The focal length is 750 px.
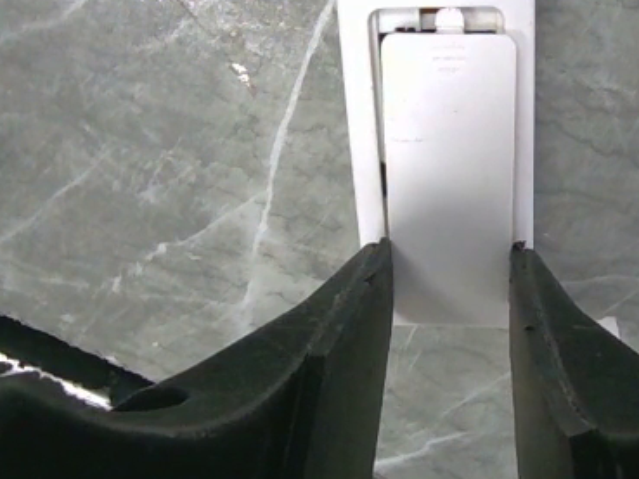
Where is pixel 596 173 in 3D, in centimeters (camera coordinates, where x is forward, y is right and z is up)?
(15.7, 6.1, 1.4)

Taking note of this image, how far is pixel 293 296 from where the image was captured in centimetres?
19.0

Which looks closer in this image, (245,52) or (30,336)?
(245,52)

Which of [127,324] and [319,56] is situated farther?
[127,324]

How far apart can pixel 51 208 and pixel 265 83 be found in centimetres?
6.3

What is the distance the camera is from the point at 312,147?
0.554 ft

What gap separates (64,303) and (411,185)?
0.104 m

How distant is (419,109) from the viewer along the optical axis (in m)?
0.134

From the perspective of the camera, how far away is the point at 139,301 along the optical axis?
200 millimetres

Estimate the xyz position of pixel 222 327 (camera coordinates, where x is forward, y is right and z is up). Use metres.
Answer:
(0.199, -0.023, -0.022)

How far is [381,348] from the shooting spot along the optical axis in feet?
0.443

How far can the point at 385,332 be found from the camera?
0.451 ft

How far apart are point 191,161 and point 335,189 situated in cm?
3.3

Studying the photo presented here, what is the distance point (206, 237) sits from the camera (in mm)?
187

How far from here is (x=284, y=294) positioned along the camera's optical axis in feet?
0.624

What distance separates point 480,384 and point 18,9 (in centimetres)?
13.6

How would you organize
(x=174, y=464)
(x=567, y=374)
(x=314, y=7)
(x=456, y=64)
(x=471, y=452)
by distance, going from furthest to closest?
(x=471, y=452) > (x=314, y=7) > (x=456, y=64) > (x=567, y=374) > (x=174, y=464)

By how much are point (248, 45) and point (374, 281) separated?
0.064m

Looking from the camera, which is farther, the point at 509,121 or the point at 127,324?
the point at 127,324

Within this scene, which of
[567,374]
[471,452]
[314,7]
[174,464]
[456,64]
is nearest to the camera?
[174,464]

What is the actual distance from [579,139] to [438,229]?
1.52 inches

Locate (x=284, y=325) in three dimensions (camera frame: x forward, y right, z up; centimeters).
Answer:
(10.5, -0.4, -1.1)

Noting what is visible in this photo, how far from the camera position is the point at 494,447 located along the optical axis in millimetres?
201
